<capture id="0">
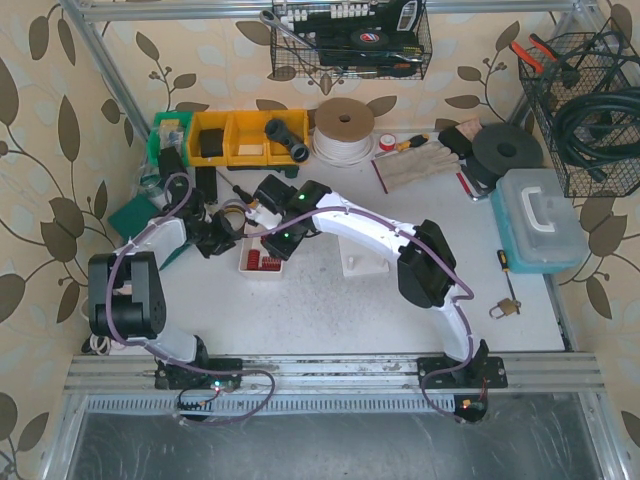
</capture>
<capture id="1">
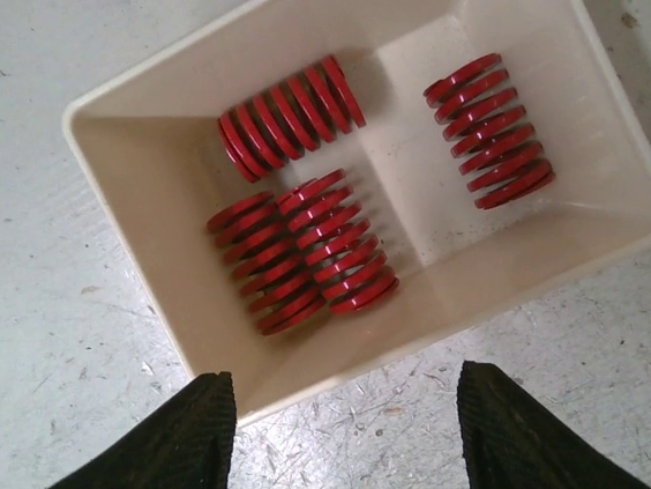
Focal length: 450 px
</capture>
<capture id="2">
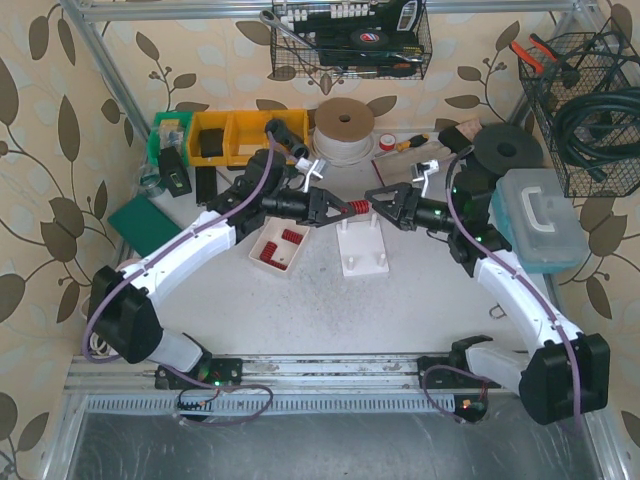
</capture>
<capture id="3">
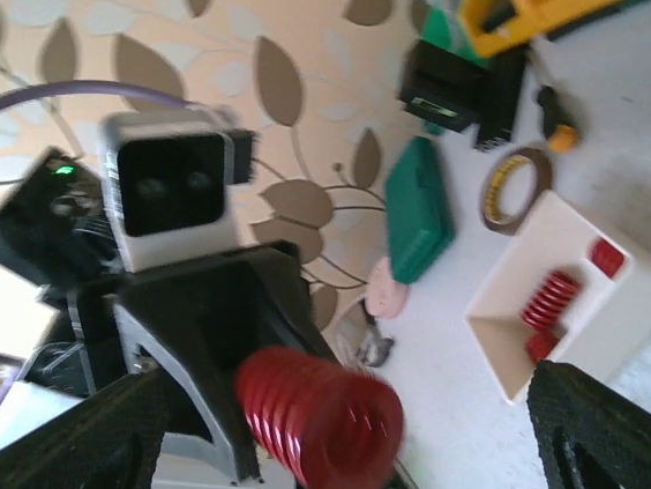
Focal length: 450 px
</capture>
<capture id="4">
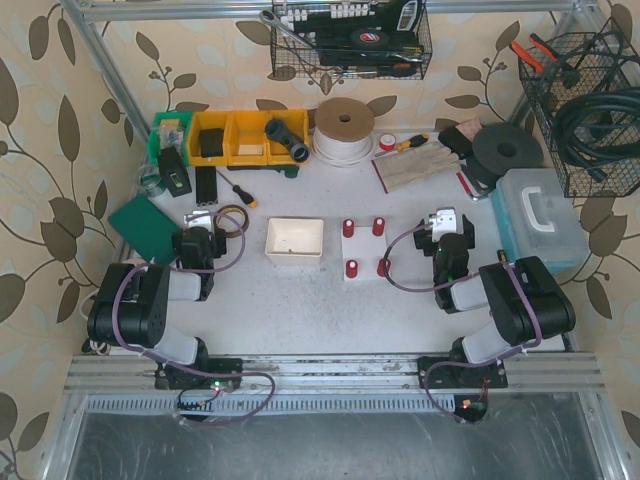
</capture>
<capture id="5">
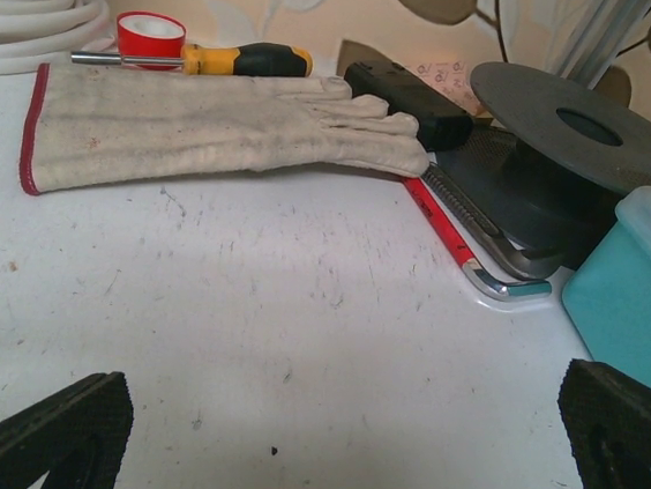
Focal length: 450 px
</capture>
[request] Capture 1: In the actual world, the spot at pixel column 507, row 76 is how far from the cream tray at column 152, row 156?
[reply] 135 mm
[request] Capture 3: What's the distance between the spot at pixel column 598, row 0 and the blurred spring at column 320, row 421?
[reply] 512 mm
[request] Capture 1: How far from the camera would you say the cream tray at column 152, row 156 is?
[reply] 168 mm
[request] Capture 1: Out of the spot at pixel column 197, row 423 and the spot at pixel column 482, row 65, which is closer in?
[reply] the spot at pixel column 197, row 423
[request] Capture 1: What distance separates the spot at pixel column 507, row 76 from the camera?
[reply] 162 mm
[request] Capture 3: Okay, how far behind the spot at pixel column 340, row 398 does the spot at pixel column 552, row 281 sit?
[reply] 296 mm
